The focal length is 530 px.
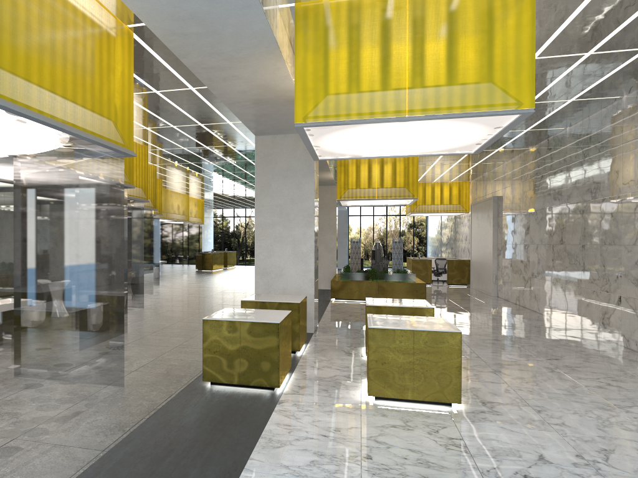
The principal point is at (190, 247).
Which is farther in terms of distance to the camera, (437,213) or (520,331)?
(437,213)

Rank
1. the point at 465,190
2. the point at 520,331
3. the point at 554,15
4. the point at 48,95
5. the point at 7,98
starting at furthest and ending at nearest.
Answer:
1. the point at 465,190
2. the point at 520,331
3. the point at 554,15
4. the point at 48,95
5. the point at 7,98

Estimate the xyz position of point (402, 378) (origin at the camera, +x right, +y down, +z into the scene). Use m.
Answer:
(3.17, 1.96, 7.93)

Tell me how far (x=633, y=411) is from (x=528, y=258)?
44.3 feet

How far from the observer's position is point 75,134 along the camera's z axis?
7.06m

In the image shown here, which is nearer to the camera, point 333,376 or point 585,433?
point 585,433

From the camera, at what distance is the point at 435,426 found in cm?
703

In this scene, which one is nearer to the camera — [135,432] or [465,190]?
[135,432]

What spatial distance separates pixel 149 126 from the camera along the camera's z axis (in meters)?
16.0

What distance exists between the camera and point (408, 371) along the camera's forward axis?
25.9 ft

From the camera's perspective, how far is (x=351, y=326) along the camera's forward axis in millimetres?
15381

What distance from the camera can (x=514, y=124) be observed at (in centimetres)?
760

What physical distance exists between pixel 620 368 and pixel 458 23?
25.9 feet

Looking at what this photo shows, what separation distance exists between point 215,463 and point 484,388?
5.55m

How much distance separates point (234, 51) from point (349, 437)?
5745mm

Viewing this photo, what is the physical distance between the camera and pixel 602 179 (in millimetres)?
13671

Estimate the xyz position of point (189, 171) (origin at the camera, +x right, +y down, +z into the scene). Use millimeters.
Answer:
(-21, -3728, 26189)

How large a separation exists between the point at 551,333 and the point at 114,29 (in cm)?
1375

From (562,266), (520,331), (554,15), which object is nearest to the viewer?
(554,15)

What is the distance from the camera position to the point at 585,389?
885 centimetres

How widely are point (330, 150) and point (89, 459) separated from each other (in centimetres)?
693

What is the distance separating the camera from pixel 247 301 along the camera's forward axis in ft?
38.3

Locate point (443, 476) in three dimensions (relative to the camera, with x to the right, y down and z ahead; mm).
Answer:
(2634, 2388, 5530)
